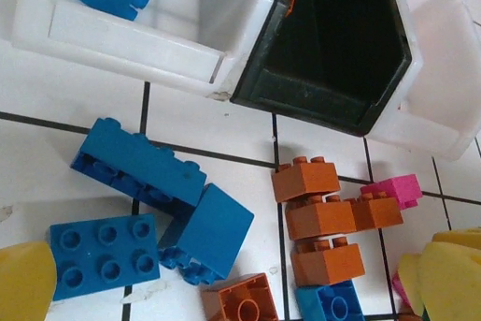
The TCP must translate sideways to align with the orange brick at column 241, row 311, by 0.4 centimetres right.
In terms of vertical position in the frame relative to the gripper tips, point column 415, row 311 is further down.
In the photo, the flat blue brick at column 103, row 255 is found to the left of the gripper.
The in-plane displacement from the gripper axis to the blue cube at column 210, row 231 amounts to 1.2 centimetres left and 5.9 centimetres down.
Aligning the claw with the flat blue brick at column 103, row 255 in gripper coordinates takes 6.0 centimetres left and 5.6 centimetres down.
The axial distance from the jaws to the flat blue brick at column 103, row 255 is 5.5 centimetres.
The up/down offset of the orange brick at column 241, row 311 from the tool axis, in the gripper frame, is 10.5 centimetres down.
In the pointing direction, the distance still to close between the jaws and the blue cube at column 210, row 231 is 7.5 centimetres.
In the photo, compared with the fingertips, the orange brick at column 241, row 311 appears lower.
